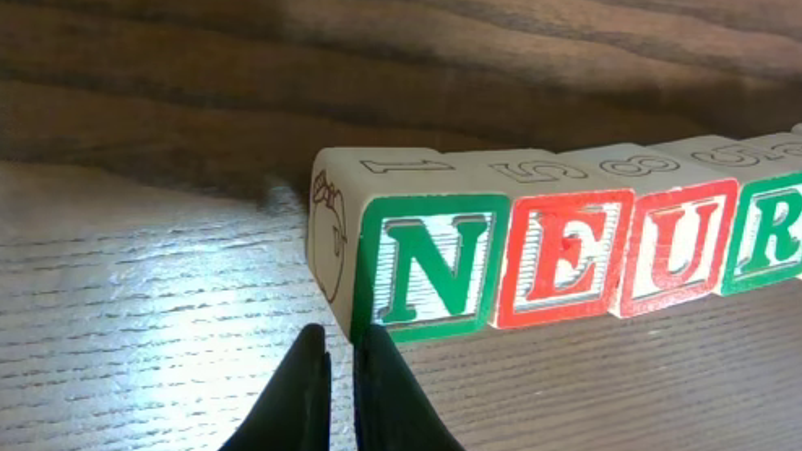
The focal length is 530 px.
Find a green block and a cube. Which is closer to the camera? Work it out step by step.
Green block: pixel (429, 253), depth ≈ 9.5 cm
Cube: pixel (783, 182), depth ≈ 12.0 cm
Depths: 9.5 < 12.0
Answer: green block
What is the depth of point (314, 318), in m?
0.13
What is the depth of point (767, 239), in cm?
12.4
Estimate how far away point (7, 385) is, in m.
0.11
